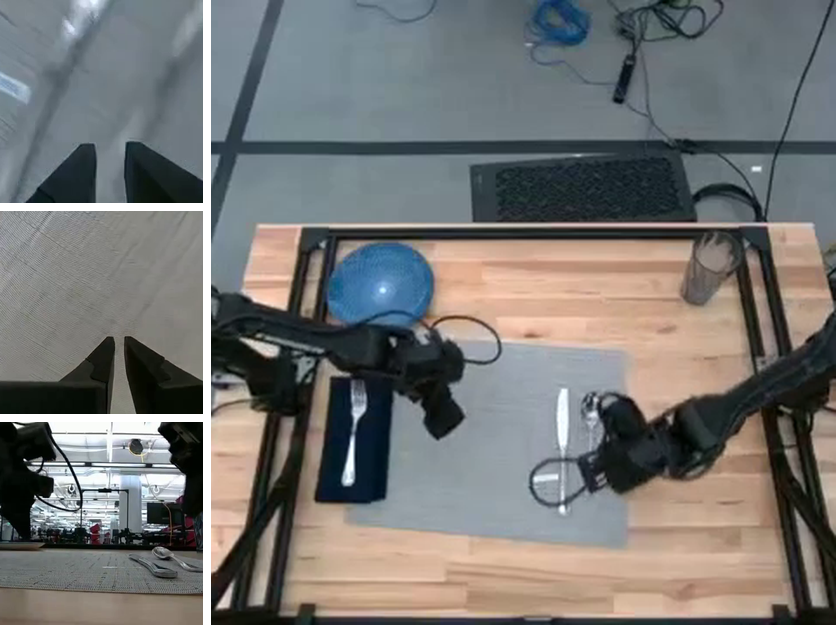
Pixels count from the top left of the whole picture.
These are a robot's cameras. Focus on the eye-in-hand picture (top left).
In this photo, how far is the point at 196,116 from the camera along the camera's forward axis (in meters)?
0.164

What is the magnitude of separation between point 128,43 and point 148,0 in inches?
0.83

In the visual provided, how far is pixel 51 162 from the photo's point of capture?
7.37 inches

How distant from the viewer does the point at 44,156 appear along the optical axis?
188mm

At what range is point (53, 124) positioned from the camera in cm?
18.6

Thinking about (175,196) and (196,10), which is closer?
(175,196)

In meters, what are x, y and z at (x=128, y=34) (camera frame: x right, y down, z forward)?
(0.012, -0.031, 0.170)

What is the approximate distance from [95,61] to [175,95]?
0.041 metres

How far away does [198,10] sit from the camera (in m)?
0.160

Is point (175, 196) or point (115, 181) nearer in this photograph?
point (175, 196)

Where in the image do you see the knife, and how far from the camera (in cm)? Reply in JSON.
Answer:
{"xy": [71, 25], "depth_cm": 17.9}

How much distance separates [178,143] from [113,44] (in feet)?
0.178

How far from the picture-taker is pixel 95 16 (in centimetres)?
17.4

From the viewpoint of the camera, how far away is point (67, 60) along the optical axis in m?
0.180

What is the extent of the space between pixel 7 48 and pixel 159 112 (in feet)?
0.283

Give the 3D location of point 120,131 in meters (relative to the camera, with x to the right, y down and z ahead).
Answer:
(0.008, 0.014, 0.175)

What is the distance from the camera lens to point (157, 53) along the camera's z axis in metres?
0.167
